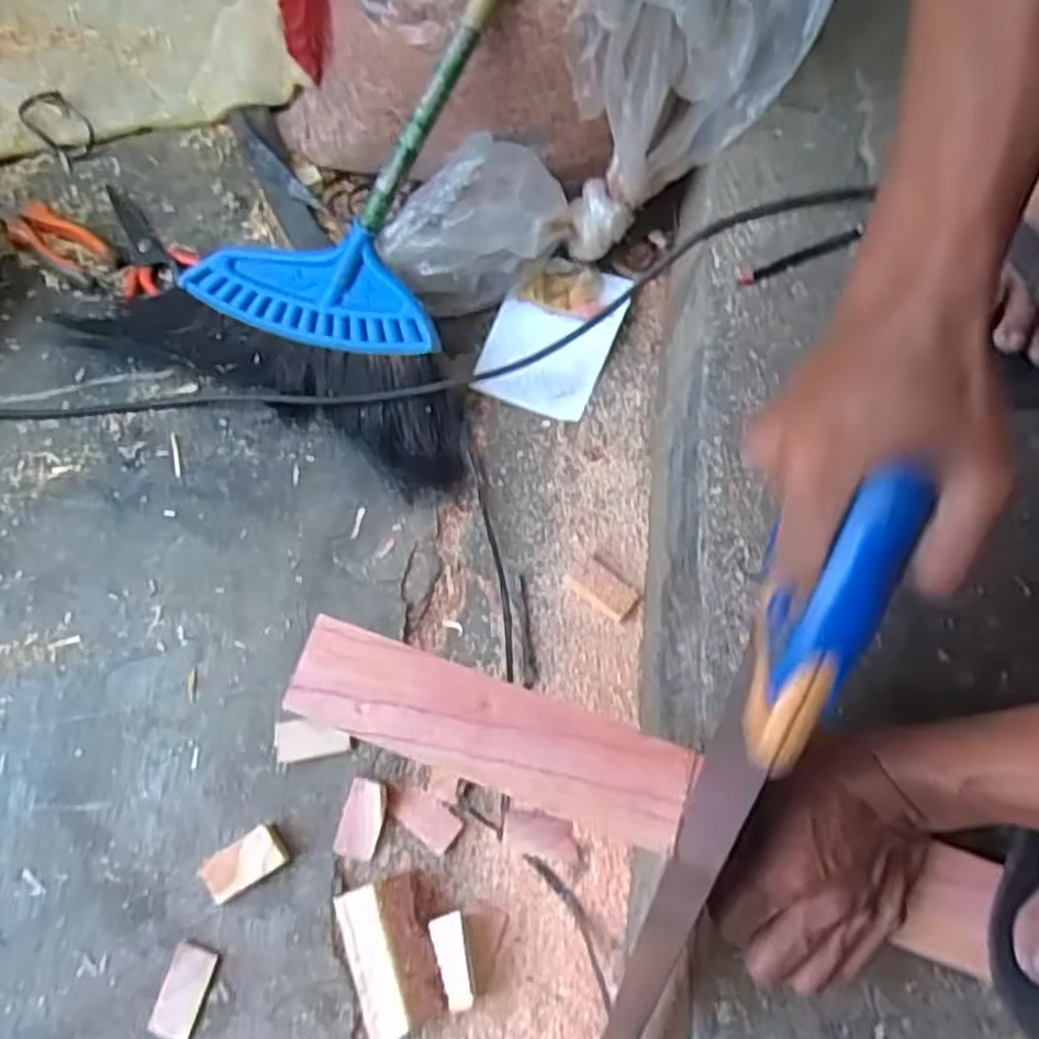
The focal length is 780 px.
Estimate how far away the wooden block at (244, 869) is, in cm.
56.4
